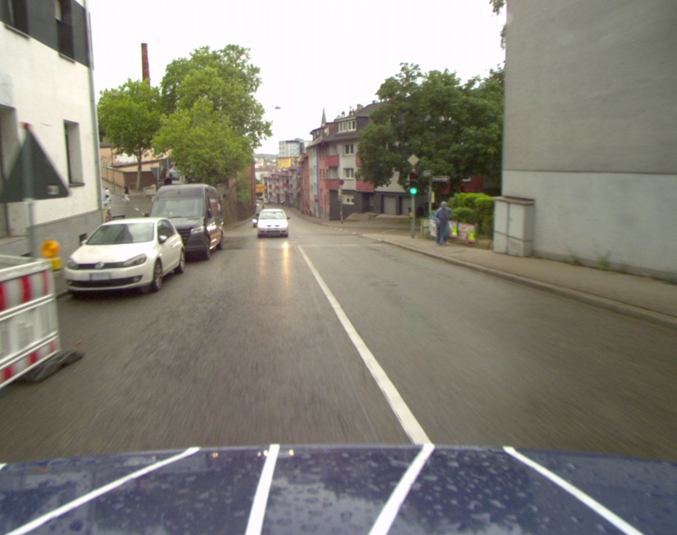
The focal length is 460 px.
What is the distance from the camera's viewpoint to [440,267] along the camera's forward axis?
41.6 feet

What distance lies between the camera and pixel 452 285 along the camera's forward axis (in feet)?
32.3

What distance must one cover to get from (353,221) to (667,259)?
36226 mm

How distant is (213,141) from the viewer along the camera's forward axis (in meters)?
35.8

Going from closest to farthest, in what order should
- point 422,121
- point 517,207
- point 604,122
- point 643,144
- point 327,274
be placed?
point 643,144 → point 604,122 → point 327,274 → point 517,207 → point 422,121

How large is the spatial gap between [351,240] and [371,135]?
15049 millimetres

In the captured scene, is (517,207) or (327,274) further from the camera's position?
(517,207)

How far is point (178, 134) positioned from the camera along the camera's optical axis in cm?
3446

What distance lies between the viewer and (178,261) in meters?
10.6

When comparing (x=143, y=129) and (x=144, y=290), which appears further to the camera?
(x=143, y=129)

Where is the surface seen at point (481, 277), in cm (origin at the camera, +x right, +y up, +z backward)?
(312, -17, -1098)

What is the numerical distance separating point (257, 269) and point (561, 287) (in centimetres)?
718

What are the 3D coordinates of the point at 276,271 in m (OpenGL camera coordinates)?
(-1.75, -0.09, -12.09)

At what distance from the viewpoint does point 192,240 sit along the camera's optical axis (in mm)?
13283

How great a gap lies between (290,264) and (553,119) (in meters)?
7.53

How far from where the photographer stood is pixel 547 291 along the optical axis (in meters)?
8.71

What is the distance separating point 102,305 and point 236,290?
2612 mm

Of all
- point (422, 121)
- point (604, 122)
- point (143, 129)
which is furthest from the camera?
point (143, 129)

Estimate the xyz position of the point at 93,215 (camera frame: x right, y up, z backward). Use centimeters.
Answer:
(-724, 148, -1241)

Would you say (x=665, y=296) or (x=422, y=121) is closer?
(x=665, y=296)

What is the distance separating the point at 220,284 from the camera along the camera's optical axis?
10.2m

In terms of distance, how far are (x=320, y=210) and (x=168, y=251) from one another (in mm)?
58400

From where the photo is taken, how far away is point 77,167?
11551 millimetres
